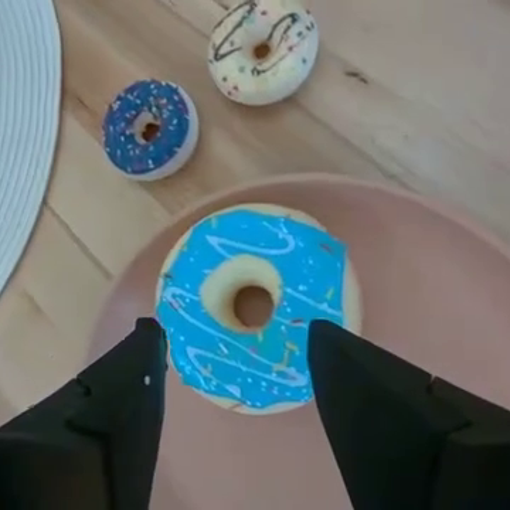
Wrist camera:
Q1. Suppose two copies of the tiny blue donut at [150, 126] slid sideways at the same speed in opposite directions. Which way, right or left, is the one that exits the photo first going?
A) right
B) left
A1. B)

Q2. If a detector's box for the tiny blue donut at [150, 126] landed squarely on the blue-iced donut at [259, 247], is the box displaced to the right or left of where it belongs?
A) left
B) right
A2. B)

